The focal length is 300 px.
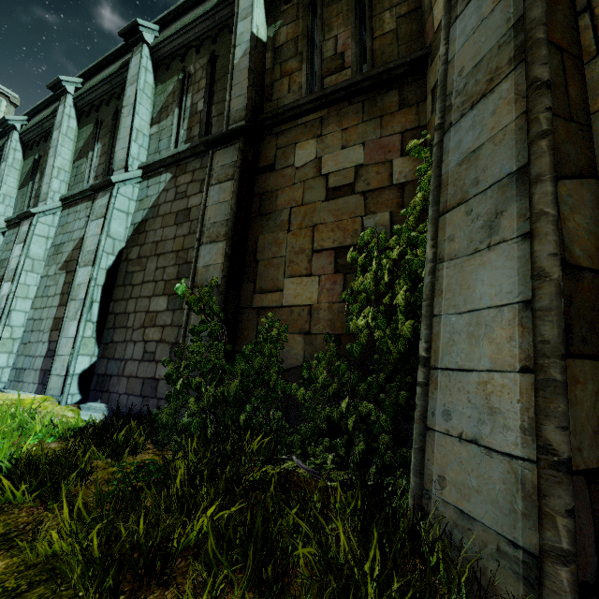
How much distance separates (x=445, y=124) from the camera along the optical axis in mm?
2605

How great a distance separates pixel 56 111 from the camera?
10.2m

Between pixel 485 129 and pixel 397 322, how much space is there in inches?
79.0

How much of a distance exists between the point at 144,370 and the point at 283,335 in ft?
10.6

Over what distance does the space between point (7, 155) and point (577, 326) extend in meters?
16.5

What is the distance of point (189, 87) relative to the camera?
24.4 feet

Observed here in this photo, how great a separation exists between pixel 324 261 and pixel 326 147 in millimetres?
2110

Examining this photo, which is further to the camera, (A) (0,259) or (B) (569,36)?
(A) (0,259)

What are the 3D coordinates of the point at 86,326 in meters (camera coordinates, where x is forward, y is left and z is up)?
(6.16, 4.38, -0.55)

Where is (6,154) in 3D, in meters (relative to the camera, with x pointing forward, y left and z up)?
(11.20, 10.97, 5.41)

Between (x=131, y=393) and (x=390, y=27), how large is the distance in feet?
26.0

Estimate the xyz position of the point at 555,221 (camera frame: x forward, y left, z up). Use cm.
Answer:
(155, -132, 40)

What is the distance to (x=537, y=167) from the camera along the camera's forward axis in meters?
1.66

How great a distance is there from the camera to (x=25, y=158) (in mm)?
11375

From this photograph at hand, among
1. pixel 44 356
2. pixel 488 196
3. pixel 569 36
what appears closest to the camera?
pixel 488 196

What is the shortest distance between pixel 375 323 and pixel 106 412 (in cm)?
518

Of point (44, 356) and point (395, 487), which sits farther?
point (44, 356)

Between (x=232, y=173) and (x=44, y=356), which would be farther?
(x=44, y=356)

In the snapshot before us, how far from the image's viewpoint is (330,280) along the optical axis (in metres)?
4.37

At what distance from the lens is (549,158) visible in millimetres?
1636

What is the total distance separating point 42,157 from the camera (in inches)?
422

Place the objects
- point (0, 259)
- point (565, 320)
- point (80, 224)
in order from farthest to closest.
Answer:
point (0, 259), point (80, 224), point (565, 320)

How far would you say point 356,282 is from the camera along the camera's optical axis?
13.2ft
